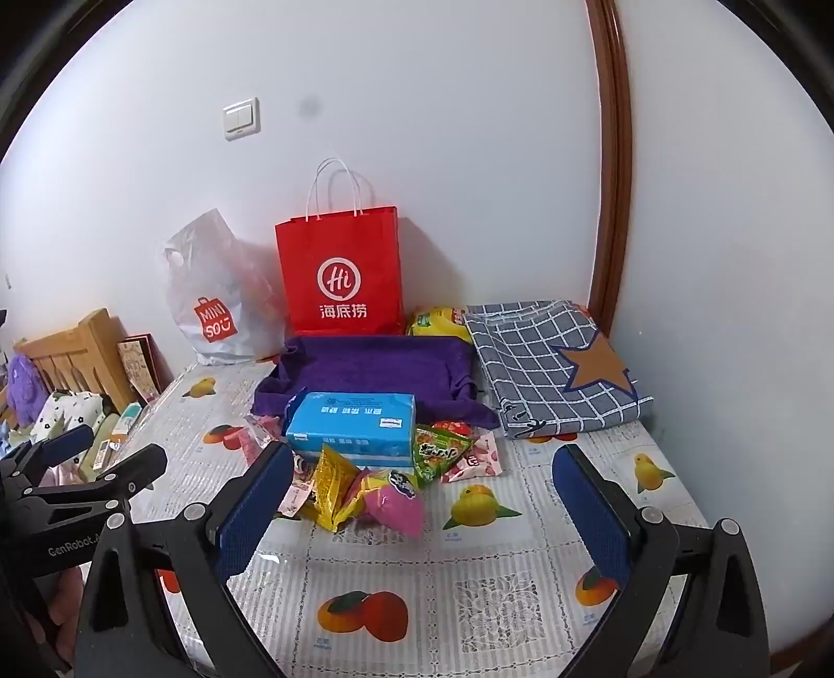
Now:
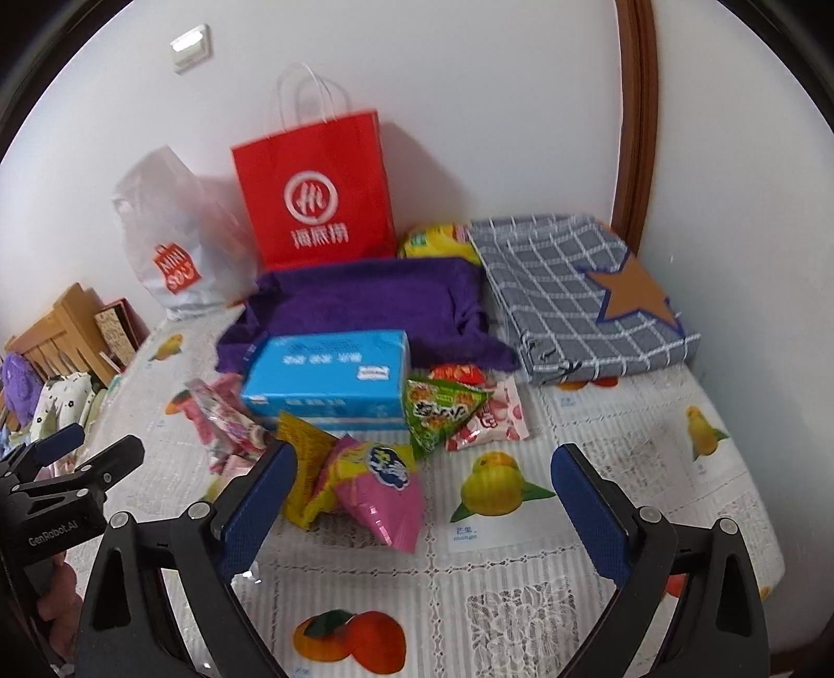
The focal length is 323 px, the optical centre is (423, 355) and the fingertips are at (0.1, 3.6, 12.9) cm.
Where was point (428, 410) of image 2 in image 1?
[430, 450]
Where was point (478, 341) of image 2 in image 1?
[467, 405]
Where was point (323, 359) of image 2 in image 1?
[353, 411]
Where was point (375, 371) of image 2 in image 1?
[392, 421]
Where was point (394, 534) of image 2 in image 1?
[406, 530]
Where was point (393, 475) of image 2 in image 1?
[405, 489]
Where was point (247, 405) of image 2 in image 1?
[289, 440]
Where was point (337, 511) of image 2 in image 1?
[361, 516]
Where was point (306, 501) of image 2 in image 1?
[337, 511]
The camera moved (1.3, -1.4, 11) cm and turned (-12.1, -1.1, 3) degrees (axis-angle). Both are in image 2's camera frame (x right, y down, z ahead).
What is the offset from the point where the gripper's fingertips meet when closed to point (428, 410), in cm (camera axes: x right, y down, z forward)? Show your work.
In image 1: (430, 450)
Lens distortion: too large to triangulate
Estimated depth ~ 25.6 cm
Right of the camera = (x - centre x) * depth / focal length = (428 - 423) * 25.6 / 323 = 0.4 cm
Down from the camera = (y - centre y) * depth / focal length = (410 - 355) * 25.6 / 323 = 4.4 cm
Offset = (right, down, depth) - fingertips = (0.4, 4.4, 25.6) - (0.1, 3.6, 12.9) = (0.3, 0.8, 12.7) cm
Between the fingers? no
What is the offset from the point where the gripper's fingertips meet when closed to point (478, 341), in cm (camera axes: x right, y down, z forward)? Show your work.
In image 1: (467, 405)
Lens distortion: small
With the camera's turn undone = (467, 405) rotated by (12.1, 1.1, -3) degrees = (474, 334)
Disparity in y = 334 - 341 = -7 px, too small to triangulate
Estimated depth ~ 33.4 cm
Right of the camera = (x - centre x) * depth / focal length = (478 - 423) * 33.4 / 323 = 5.7 cm
Down from the camera = (y - centre y) * depth / focal length = (341 - 355) * 33.4 / 323 = -1.4 cm
Offset = (right, down, depth) - fingertips = (5.7, -1.4, 33.4) - (0.1, 3.6, 12.9) = (5.6, -5.0, 20.5) cm
Between the fingers? no
